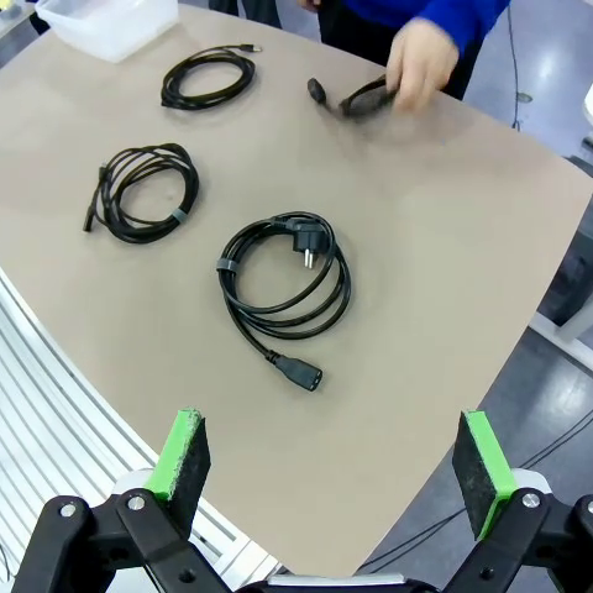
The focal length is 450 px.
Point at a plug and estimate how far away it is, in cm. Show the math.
Location: (298, 371)
Edges: (269, 357), (319, 382)
Size in pixels = √((319 − 269)² + (382 − 357)²) = 56 px
Real size ≈ 5.6 cm
Depth = focal length × real size ÷ size in pixels = 450 × 5.6 ÷ 56 = 45.0 cm
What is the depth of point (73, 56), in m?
0.73
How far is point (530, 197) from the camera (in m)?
0.50
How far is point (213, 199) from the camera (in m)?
0.54
